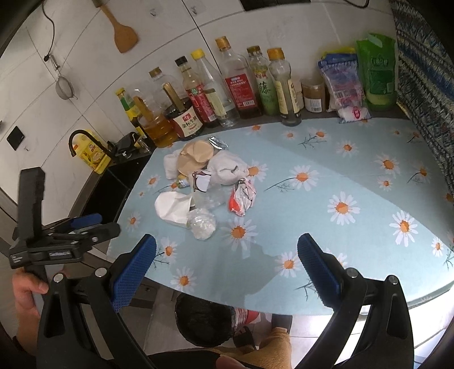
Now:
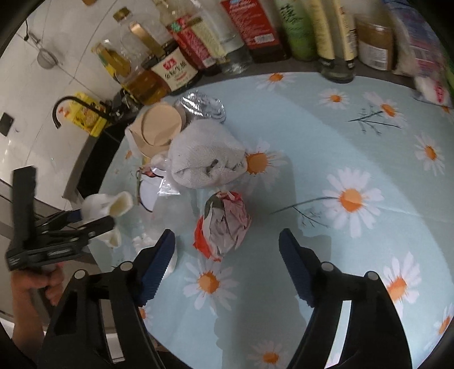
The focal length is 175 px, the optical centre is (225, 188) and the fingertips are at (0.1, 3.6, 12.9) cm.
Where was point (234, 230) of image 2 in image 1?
[251, 194]
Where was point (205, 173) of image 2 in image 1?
[232, 172]
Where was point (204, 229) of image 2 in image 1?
[236, 196]
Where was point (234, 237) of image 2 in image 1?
[251, 199]
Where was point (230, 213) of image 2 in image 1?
[248, 186]
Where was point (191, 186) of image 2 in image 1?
[225, 178]
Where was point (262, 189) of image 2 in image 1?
[258, 181]
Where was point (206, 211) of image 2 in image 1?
[236, 187]
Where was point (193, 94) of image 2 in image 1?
[213, 137]
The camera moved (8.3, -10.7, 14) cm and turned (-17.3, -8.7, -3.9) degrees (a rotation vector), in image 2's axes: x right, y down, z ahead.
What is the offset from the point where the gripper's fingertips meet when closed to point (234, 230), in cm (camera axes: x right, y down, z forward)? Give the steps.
Same point in image 1: (251, 194)
Lens distortion: small
Corrected for the turn = (251, 194) rotated by (17.3, 8.7, 3.9) degrees = (282, 142)
Disparity in y = 142 - 230 = -88 px
Pixels from centre = 142 - 188 = -46 px
Depth = (focal length · move down - pixels from centre · move ahead) / disparity = (175 · (-10.7) - (-46) · 14) / (-88) = (-1872.5 - (-644)) / (-88) = -1228.5 / (-88) = 14.0 cm
Right of the camera = (x - centre x) · depth / focal length = (234 - 225) · 14.0 / 175 = 0.7 cm
Down from the camera = (y - centre y) · depth / focal length = (230 - 188) · 14.0 / 175 = 3.4 cm
From the fingertips = (right, down, depth) - fingertips = (0.7, 3.4, 14.0) - (0.1, 3.6, 12.9) = (0.6, -0.2, 1.1) cm
If I closed now, would that point be between the fingertips? maybe
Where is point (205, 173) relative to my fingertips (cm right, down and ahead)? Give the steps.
Same point in image 1: (232, 172)
Lens distortion: small
Corrected for the turn = (232, 172) rotated by (17.3, 8.7, 3.9) degrees = (264, 116)
Disparity in x = 264 - 205 = 59 px
Pixels from centre = 264 - 225 = 39 px
Depth = (focal length · move right - pixels from centre · move ahead) / disparity = (175 · 8.3 - 39 · 14) / 59 = (1452.5 - 546) / 59 = 906.5 / 59 = 15.4 cm
Right of the camera = (x - centre x) · depth / focal length = (205 - 225) · 15.4 / 175 = -1.8 cm
Down from the camera = (y - centre y) · depth / focal length = (173 - 188) · 15.4 / 175 = -1.3 cm
From the fingertips = (right, down, depth) - fingertips = (-1.8, -1.3, 15.4) - (0.1, 3.6, 12.9) = (-1.9, -4.9, 2.5) cm
If I closed now, would that point be between the fingertips? no
